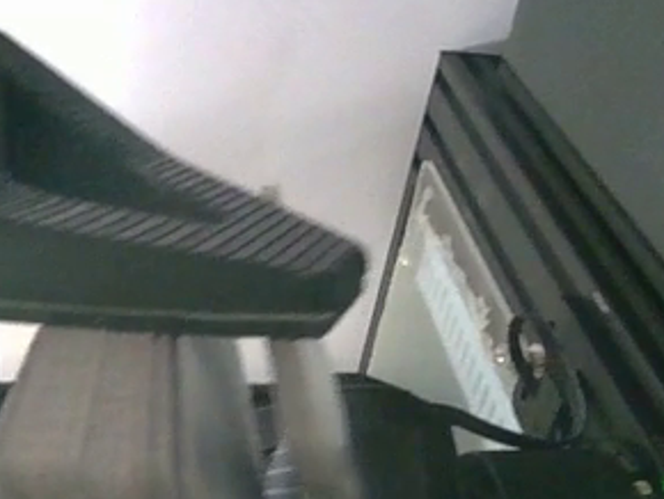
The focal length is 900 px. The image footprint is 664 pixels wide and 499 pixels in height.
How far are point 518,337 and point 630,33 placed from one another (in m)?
0.13

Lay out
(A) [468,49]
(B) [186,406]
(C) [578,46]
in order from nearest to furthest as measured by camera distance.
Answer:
(B) [186,406]
(C) [578,46]
(A) [468,49]

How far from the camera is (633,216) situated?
1.167ft

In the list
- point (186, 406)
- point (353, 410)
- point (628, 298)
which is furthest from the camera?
point (628, 298)

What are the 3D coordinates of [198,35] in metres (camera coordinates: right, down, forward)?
(-0.078, -0.124, 0.515)

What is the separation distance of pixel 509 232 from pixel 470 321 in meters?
0.07

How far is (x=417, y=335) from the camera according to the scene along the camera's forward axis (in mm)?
573

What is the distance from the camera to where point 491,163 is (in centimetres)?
47.8

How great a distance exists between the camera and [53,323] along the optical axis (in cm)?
8.2

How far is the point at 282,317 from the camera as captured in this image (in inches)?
3.33

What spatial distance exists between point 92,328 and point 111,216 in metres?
0.01

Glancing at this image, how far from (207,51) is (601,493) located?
0.34 m

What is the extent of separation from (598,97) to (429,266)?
0.638 ft

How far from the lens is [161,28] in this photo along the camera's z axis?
50.9 centimetres

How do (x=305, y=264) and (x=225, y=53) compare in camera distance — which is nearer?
(x=305, y=264)

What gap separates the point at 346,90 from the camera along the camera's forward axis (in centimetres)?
55.6

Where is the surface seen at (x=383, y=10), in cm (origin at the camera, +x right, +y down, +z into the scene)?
(2.9, -13.9, 52.7)

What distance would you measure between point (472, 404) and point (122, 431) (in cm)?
44.1

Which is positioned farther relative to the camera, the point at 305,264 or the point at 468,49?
the point at 468,49

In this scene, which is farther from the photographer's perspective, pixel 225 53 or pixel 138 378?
pixel 225 53

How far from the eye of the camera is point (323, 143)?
576 millimetres

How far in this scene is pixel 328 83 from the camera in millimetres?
550

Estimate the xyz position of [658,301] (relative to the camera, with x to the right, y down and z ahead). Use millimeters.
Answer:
(118, 19, 339)
